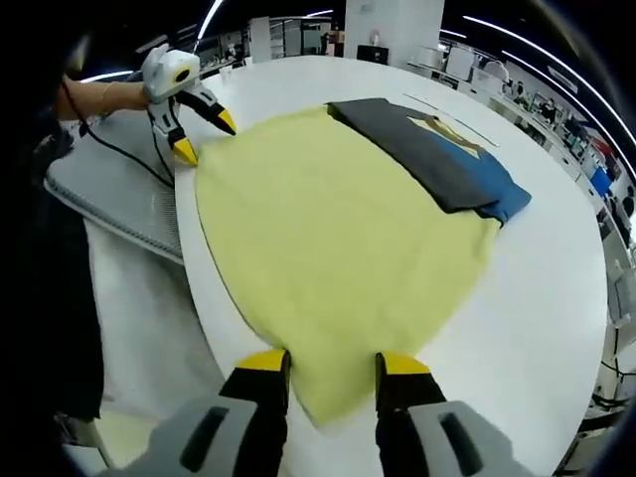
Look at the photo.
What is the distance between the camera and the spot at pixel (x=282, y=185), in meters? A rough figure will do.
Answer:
around 0.20 m
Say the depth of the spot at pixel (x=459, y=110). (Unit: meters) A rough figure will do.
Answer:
around 0.39 m
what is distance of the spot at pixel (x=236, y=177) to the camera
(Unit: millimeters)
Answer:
around 210 mm
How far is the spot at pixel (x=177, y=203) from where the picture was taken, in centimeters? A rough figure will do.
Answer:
around 20 cm
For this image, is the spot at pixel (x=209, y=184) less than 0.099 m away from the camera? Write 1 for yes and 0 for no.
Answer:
0
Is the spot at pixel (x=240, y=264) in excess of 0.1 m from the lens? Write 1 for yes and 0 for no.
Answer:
1
